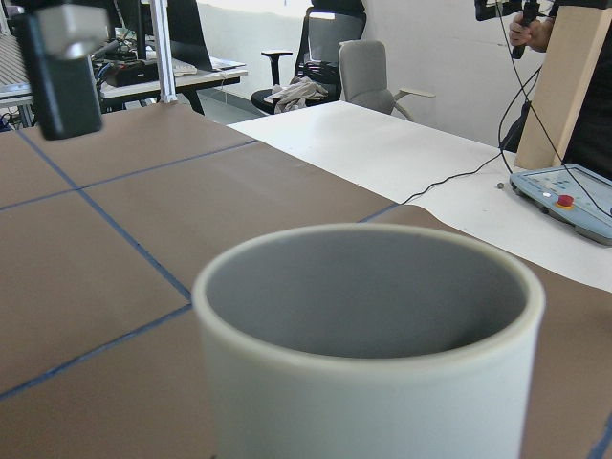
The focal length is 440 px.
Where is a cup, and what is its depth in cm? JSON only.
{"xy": [415, 329], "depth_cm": 15.9}
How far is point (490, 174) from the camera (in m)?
1.140
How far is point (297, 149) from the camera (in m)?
1.245
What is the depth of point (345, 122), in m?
1.467
